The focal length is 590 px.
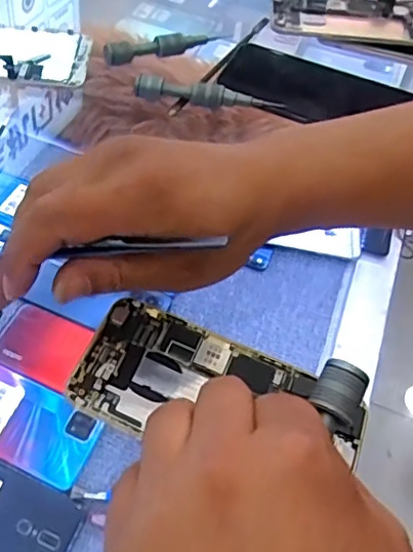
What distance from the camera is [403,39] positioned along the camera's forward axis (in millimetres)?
495

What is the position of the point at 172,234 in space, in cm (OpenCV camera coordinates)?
(-1.6, -1.9, 27.2)

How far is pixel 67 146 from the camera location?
764mm

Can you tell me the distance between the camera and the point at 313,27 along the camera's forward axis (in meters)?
0.498

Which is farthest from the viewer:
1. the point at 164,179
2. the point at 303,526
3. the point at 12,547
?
the point at 12,547

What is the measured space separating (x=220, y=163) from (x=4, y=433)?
0.370 meters

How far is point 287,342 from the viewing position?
64.5 centimetres

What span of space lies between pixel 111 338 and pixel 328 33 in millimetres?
338

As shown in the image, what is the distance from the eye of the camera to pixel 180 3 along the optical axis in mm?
1096

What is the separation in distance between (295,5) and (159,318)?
34.0 cm

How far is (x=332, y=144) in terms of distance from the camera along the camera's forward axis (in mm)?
327

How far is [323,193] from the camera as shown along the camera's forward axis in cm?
32.1

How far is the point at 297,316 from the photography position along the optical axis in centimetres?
67.1

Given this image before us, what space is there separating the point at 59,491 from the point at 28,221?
344mm

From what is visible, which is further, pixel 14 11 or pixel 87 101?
pixel 14 11

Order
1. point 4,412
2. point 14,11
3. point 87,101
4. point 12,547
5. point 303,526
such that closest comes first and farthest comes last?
point 303,526 < point 12,547 < point 4,412 < point 87,101 < point 14,11

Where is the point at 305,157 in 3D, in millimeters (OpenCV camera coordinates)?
(53, -64, 318)

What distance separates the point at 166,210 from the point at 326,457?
0.128 meters

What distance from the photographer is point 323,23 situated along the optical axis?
503 mm

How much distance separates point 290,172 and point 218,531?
18.6cm

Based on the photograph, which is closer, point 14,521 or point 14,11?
point 14,521

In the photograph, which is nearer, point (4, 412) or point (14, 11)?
point (4, 412)

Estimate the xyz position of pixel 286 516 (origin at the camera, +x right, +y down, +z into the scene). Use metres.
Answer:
(0.023, 0.069, 0.183)
